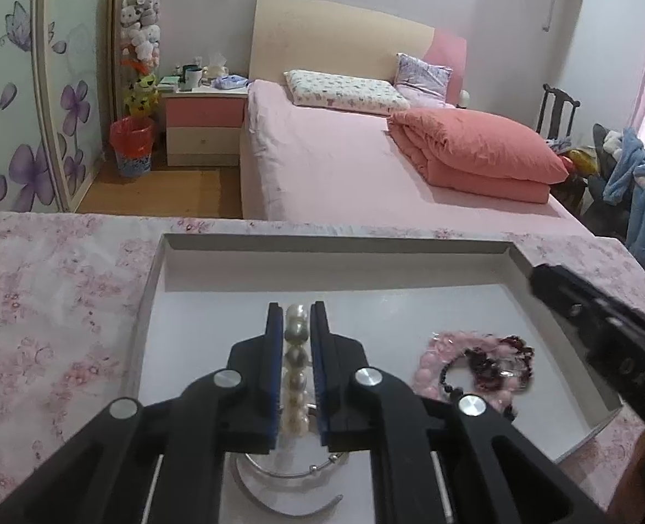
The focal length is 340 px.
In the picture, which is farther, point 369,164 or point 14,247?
point 369,164

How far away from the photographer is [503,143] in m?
1.105

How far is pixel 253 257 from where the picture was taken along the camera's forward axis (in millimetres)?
250

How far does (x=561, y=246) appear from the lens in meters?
0.406

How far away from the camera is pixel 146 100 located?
5.090 ft

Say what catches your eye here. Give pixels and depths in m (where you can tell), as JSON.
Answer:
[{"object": "silver bangle", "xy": [292, 488]}, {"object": "tray", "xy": [166, 290], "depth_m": 0.225}, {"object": "dark bead bracelet", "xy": [495, 362]}]

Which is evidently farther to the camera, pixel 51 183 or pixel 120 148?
pixel 120 148

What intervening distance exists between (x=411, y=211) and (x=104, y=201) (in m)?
1.447

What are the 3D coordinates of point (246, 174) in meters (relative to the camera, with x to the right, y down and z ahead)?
(-0.315, -0.363, 1.356)

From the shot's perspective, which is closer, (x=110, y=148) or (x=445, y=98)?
(x=110, y=148)

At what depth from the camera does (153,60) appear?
4.836 ft

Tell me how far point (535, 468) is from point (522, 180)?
56.18 inches

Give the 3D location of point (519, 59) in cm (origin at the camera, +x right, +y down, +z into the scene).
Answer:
(168.3, -161.0, 206.7)

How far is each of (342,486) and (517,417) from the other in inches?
5.41

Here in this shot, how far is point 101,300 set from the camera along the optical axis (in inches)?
8.15

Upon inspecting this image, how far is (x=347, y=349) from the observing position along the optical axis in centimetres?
9.8

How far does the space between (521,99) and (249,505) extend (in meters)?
3.198

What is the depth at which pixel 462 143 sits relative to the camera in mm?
1064
